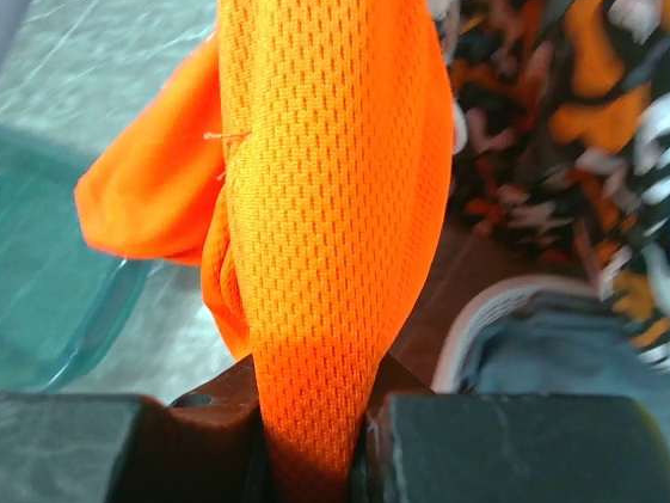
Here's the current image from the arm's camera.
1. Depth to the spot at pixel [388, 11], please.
6.8 centimetres.
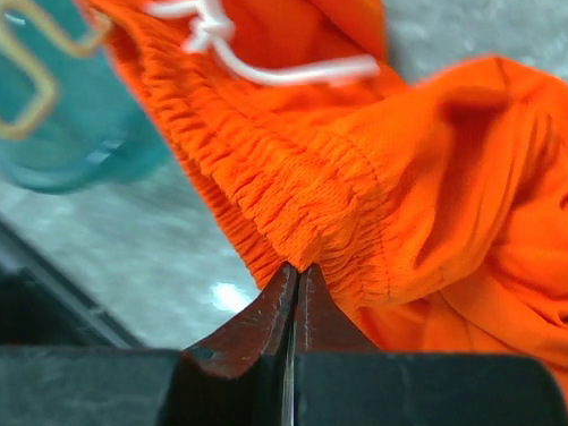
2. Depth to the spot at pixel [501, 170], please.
20.5 centimetres.
